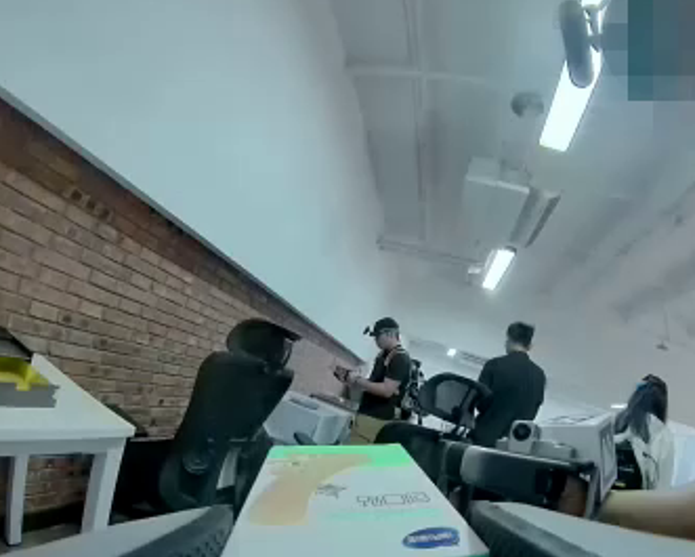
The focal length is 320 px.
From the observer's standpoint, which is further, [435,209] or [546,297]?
[546,297]

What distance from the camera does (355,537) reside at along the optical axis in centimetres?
6.5

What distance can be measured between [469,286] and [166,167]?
469.6 cm

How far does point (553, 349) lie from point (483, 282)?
1.811 meters

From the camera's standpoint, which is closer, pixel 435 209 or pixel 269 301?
pixel 269 301

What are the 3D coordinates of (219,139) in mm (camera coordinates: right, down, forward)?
(-559, -632, 1360)

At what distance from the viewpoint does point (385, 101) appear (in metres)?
2.528

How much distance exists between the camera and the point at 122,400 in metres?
1.197

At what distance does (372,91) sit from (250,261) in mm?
1731

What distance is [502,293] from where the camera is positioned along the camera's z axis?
15.767ft

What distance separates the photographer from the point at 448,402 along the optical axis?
3.462 ft

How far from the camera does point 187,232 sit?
1.371m

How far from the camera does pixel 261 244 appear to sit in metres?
1.843

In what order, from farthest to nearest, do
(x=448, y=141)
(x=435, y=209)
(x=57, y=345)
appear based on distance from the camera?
(x=435, y=209), (x=448, y=141), (x=57, y=345)

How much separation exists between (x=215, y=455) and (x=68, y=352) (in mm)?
696

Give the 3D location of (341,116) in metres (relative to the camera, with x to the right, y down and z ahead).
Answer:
(-0.048, -1.233, 2.379)

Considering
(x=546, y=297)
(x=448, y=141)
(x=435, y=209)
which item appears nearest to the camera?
(x=448, y=141)

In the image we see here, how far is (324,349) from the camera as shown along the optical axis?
11.720 feet

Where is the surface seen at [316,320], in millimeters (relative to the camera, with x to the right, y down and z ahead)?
(-283, 370, 2812)

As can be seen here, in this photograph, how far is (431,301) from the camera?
518.5 centimetres

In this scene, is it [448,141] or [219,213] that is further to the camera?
[448,141]

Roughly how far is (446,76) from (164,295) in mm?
2287

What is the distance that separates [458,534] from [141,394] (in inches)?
66.04
